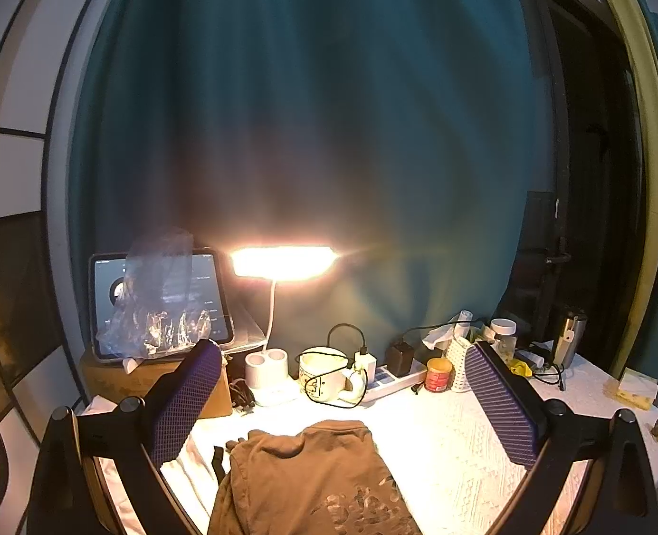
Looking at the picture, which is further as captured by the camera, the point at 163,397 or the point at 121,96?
the point at 121,96

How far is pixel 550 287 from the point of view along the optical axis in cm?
71.2

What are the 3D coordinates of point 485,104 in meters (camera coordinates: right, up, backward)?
(0.272, 0.285, -0.401)

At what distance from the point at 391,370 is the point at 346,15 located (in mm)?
723

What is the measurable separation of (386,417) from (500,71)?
682 mm

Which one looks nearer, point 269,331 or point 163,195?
point 163,195

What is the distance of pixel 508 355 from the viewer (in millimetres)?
577

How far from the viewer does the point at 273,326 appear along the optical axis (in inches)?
22.54

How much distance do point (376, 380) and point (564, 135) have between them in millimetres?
882

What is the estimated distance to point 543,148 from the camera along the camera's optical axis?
2.053 feet

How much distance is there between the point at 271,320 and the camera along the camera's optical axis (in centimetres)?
54.7

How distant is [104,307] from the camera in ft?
1.19

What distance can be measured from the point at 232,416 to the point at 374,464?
266mm

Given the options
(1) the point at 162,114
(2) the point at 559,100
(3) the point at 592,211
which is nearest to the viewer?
(1) the point at 162,114

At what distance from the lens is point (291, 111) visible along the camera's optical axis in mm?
444

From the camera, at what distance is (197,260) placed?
1.580ft

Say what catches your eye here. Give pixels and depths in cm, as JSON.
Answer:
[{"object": "brown garment", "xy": [318, 493], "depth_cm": 31.2}, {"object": "tablet", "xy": [210, 288], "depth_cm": 47.6}, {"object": "white cloth-covered table", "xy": [460, 450], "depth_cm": 39.8}, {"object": "mug", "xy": [322, 374], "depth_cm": 52.8}, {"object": "lit desk lamp", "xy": [282, 265], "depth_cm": 41.9}, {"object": "red tin", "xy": [439, 374], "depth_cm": 56.5}]

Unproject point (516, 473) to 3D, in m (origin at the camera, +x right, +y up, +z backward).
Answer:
(0.300, -0.344, -0.316)
